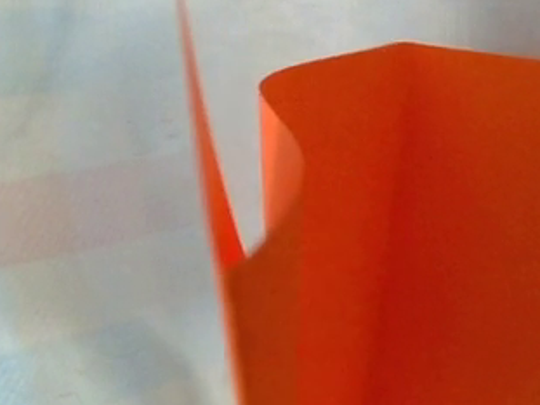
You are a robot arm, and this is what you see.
**Question:** Can you see whether the spot at pixel <214, 353> or the spot at pixel <500, 371> is farther from the camera?
**Answer:** the spot at pixel <214, 353>

**Question:** From the camera, how far is the spot at pixel <407, 80>? No need to be exact.
**Answer:** roughly 10 centimeters

**Question:** Work out how far the spot at pixel <132, 134> is from the camera's viewpoint. No need to be exact.
**Answer:** roughly 20 centimeters

**Question:** Any idea how far the spot at pixel <341, 37> is from the spot at pixel <407, 80>? No need to be exact.
**Answer:** roughly 3 centimeters

